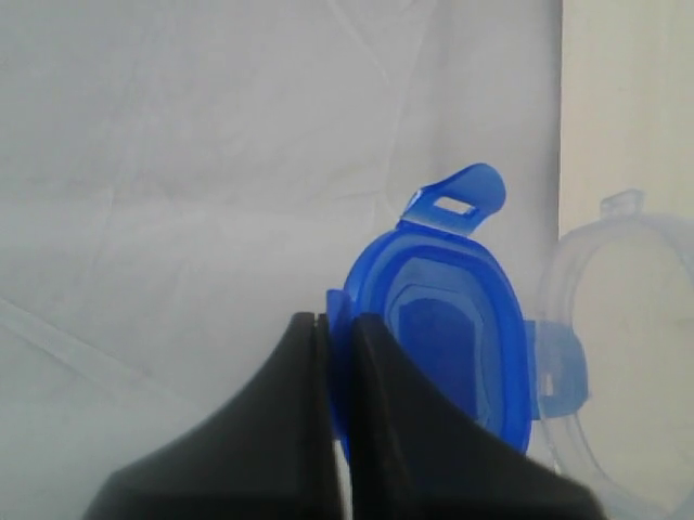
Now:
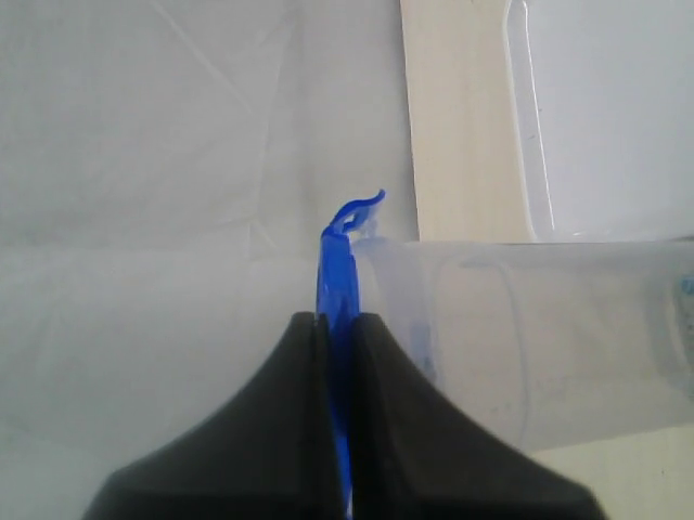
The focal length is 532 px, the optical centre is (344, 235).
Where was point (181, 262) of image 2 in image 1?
[305, 230]
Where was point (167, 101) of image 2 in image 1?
[306, 65]
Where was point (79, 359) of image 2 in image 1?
[202, 313]
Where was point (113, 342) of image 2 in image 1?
[234, 301]
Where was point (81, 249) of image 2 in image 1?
[213, 207]
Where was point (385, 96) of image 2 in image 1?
[534, 72]
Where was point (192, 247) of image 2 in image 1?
[317, 216]
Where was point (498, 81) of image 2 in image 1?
out of view
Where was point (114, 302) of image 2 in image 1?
[238, 262]
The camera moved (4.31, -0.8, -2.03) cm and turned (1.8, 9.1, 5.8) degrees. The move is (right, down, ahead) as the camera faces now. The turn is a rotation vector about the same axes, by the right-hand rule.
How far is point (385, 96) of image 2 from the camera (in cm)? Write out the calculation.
Match in image 1: (534, 72)
Lens distortion: small
Corrected for the turn = (534, 72) rotated by (-1.8, -9.1, -5.8) degrees = (426, 83)
Parallax in x = 426 − 385 = 41 px
Pixels from centre = 426 − 344 = 82 px
Depth = (focal length × move right − pixels from centre × move ahead) / parallax = (532 × 4.31 − 82 × (-2.03)) / 41 = (2292.92 − (-166.46)) / 41 = 2459.38 / 41 = 60.0 cm
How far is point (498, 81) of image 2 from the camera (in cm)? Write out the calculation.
Match in image 1: out of view, so can't triangulate
Depth ≈ 40.7 cm
